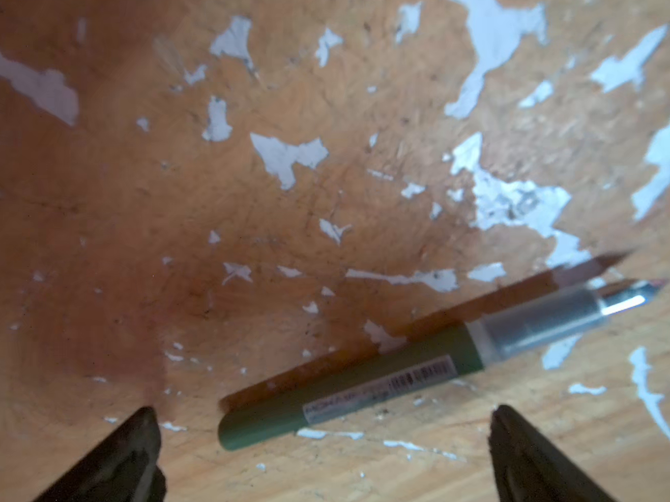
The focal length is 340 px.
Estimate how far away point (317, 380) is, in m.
0.10
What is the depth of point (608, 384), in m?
0.10
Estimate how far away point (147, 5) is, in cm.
6.9
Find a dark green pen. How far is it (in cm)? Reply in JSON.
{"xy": [475, 345], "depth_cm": 8.7}
